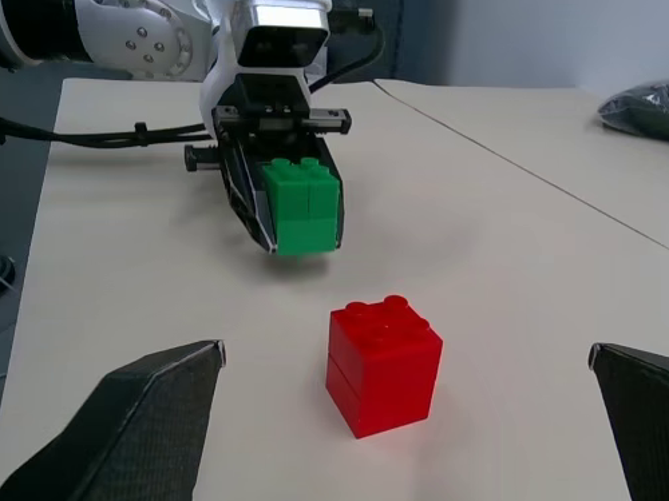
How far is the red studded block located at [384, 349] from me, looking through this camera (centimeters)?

About 17.8 centimeters.

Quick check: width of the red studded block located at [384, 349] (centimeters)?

Roughly 4.2 centimeters.

